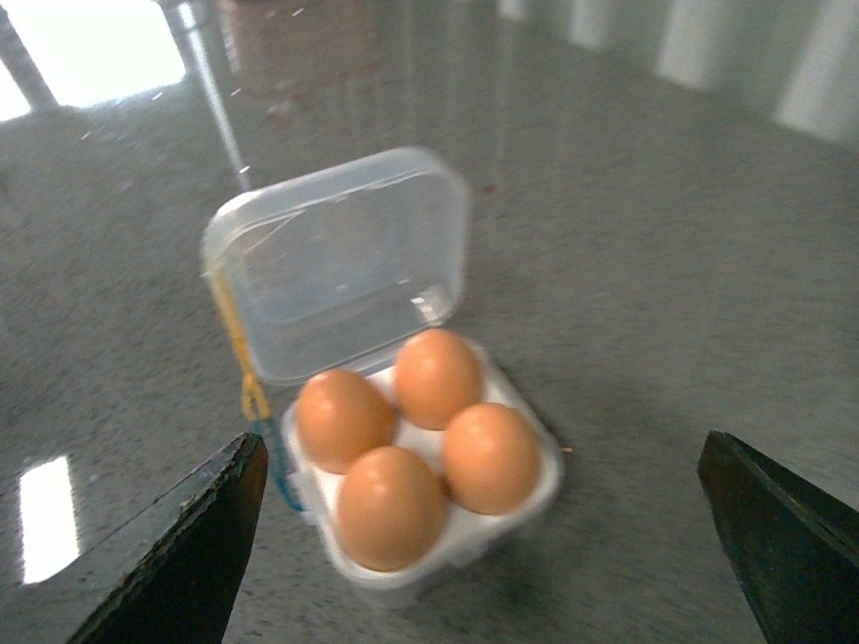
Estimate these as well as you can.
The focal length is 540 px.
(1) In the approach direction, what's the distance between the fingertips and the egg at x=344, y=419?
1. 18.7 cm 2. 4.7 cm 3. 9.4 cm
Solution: 3
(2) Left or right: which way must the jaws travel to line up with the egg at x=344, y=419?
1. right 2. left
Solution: 2
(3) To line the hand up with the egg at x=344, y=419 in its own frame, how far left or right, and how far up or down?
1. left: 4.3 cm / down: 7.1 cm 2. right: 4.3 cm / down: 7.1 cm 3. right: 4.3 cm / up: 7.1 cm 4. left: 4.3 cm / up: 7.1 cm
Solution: 1
